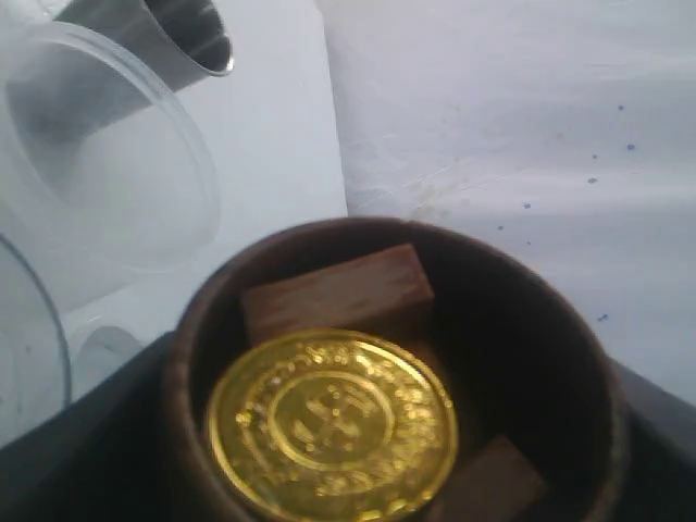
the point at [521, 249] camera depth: 0.719 meters
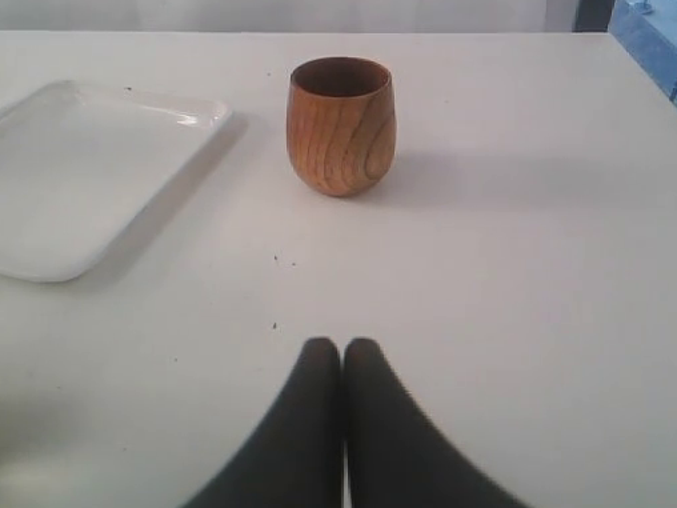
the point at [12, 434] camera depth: 0.298 meters
